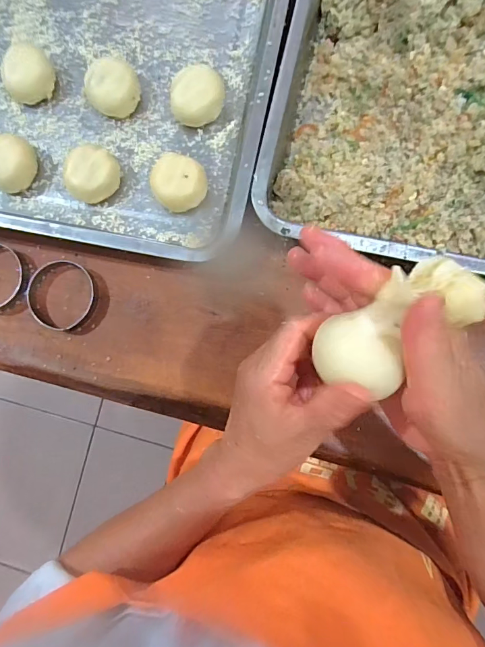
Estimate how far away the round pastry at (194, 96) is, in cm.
36.5
